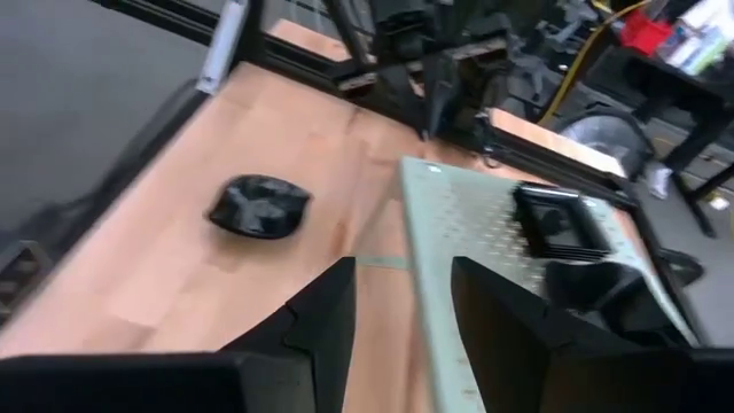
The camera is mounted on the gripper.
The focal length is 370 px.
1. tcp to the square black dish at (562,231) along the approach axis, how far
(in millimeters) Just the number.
158
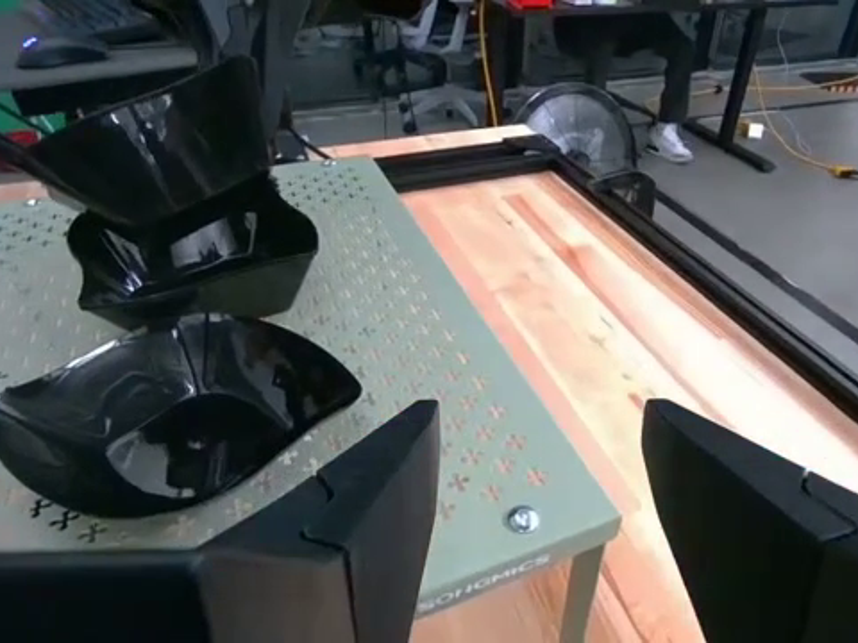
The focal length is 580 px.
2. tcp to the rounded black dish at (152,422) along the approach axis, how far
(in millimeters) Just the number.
69
